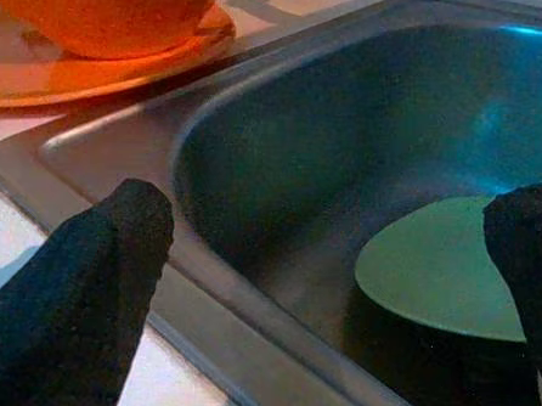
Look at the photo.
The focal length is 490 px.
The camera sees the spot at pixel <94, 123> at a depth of 26.6 centimetres.
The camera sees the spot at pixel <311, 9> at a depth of 43.4 centimetres.
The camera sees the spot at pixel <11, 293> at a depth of 6.9 centimetres.
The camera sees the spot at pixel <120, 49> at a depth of 31.9 centimetres.
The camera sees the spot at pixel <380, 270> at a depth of 38.8 centimetres.
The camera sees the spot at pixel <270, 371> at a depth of 13.8 centimetres.
